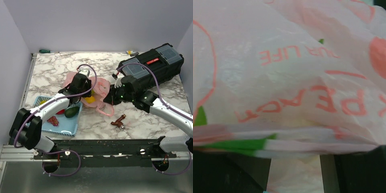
* **depth reading for point (246, 47):** 8 in.
* **farther item, point (236, 173) vs point (367, 160):** Point (236, 173).
* **camera depth of point (224, 98):** 7 in.
